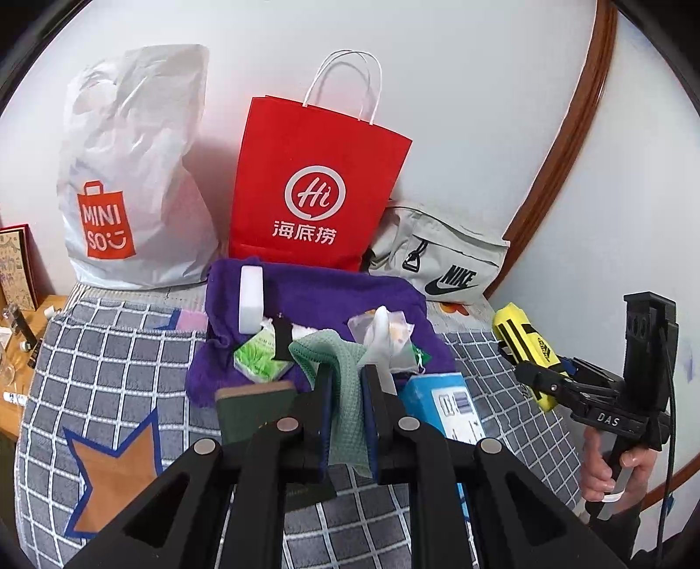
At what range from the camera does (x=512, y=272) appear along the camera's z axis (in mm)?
710

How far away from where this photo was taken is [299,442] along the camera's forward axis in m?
0.073

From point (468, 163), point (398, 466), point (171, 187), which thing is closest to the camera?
point (398, 466)

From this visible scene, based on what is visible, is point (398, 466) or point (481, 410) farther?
point (481, 410)

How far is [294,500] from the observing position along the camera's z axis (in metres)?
0.166

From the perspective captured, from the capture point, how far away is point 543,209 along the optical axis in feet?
1.895

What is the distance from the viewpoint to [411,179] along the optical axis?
1.648 feet

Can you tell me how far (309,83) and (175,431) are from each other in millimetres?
509

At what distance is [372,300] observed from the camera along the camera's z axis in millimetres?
471

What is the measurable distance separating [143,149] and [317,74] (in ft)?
0.974

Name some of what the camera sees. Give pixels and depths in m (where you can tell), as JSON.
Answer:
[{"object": "checked bed cover", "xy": [110, 363]}, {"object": "white Miniso plastic bag", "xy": [131, 174], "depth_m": 0.186}, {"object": "green tissue pack", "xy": [258, 359], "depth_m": 0.287}, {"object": "blue tissue box", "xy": [451, 403], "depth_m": 0.295}, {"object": "clear packet", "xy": [398, 333]}, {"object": "green waffle cloth", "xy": [346, 412], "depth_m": 0.114}]

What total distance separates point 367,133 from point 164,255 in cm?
31.0

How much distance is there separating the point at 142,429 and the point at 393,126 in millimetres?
585

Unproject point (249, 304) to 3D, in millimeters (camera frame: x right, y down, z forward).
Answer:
(-114, 1, 304)

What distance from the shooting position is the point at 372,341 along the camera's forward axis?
145 mm

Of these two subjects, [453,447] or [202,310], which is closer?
[453,447]

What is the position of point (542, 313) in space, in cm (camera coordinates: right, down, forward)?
(55.1, 2.6, 60.8)

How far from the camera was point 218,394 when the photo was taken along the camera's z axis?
0.213 meters
